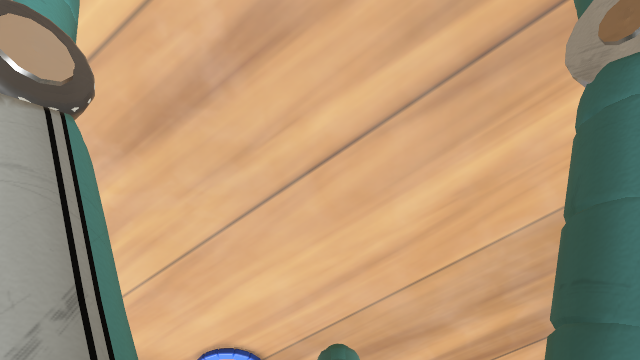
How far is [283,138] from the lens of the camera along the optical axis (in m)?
0.303

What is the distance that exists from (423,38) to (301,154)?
0.104 metres

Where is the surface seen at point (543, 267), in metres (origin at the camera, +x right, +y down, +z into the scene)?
(0.178, 0.070, 0.377)

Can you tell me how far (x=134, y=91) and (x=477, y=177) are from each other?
0.747ft

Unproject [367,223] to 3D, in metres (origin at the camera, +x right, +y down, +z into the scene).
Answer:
(0.035, 0.032, 0.347)

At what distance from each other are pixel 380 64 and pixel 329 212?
115 mm

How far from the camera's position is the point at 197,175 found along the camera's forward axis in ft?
1.049

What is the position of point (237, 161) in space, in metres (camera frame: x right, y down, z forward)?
(-0.055, -0.012, 0.313)

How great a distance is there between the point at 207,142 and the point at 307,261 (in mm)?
126

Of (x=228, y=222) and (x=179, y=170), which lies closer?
(x=179, y=170)

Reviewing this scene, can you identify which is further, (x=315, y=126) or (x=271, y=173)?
(x=271, y=173)

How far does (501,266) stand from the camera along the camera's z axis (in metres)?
0.376

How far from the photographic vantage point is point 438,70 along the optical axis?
27.7 centimetres

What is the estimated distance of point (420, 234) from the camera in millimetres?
354

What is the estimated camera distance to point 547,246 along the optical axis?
0.363 metres

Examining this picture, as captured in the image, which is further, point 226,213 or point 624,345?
point 226,213

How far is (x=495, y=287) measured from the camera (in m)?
0.391

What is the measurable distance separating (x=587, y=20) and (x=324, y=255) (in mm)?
314

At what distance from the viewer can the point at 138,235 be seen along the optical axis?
35.1cm

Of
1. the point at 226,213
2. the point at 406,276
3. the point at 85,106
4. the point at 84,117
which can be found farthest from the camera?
the point at 406,276

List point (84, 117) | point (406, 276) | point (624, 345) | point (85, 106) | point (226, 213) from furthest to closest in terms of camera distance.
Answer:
point (406, 276) > point (226, 213) > point (84, 117) > point (85, 106) > point (624, 345)

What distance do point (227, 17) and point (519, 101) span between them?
18.0 centimetres

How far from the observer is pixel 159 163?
31.3 centimetres
